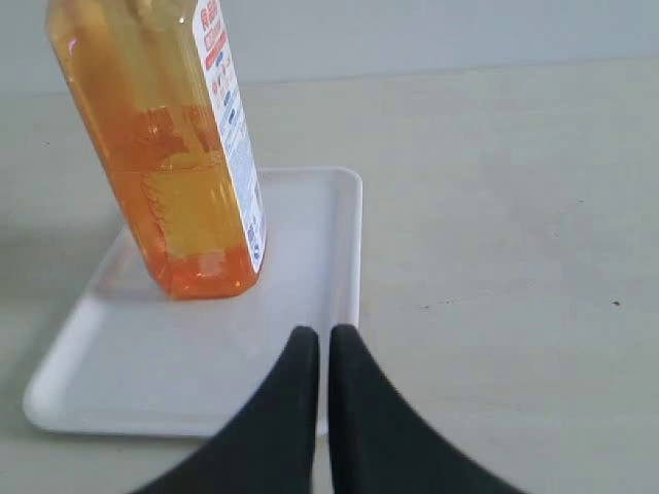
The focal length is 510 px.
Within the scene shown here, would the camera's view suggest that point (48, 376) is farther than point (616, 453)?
Yes

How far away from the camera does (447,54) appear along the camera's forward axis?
0.634 m

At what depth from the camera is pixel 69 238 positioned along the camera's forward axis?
1.433 ft

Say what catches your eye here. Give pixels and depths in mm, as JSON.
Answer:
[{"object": "white tray", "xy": [155, 360], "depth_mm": 325}, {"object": "orange soap bottle", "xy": [170, 154], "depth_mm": 289}]

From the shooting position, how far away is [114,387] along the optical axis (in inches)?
12.30

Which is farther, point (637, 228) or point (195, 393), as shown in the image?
point (637, 228)

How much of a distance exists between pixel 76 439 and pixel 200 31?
0.772 feet

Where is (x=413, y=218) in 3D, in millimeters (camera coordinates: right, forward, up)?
(70, 417, 6)

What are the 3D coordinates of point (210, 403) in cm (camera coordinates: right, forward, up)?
(-6.9, 29.7, -10.3)

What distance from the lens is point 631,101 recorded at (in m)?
0.541

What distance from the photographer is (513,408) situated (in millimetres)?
281

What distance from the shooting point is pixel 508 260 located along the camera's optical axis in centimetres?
37.0

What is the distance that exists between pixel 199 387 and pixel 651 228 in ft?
1.119

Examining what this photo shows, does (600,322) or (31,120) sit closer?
(600,322)

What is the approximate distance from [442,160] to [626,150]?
165mm

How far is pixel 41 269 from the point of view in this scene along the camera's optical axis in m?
0.407

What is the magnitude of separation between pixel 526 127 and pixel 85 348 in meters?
0.442

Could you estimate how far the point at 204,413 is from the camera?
29.3cm
